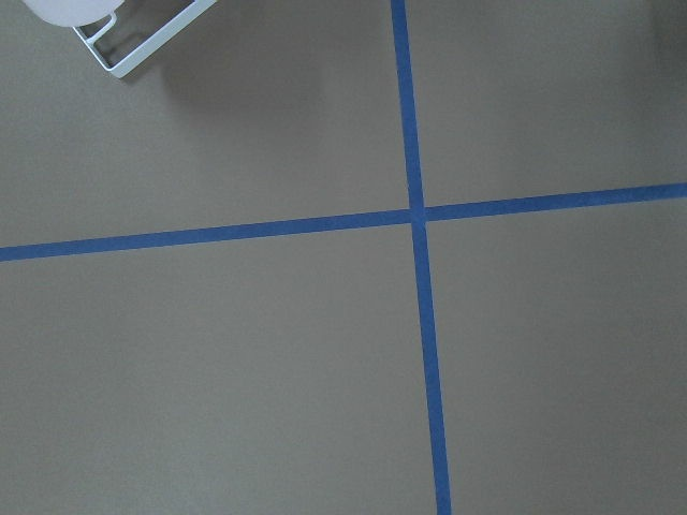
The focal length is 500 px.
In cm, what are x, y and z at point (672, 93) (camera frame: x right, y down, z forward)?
(21.9, -11.1, 33.2)

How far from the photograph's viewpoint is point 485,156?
0.340 m

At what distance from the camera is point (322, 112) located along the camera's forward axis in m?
0.348

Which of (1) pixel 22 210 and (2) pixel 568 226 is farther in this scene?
(1) pixel 22 210

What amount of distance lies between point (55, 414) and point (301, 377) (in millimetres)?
183

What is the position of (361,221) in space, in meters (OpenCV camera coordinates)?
(0.012, -0.027, 0.346)

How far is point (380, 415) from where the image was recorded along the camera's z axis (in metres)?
0.345

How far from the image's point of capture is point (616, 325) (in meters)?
0.333

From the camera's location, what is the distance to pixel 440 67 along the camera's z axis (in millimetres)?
342

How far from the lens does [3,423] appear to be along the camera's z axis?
1.194ft

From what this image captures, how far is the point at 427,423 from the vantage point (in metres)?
0.342

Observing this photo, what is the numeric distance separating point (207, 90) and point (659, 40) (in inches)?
12.20

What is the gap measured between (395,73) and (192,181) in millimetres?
161

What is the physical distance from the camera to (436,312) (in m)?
0.342

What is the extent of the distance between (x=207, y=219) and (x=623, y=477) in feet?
1.094

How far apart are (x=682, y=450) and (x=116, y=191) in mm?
427

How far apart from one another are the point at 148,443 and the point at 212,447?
0.152 ft

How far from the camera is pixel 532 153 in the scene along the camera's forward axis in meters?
0.338

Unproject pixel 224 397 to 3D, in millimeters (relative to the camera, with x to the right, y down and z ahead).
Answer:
(-84, 97, 352)

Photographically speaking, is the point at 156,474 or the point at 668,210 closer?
the point at 668,210

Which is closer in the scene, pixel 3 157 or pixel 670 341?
pixel 670 341
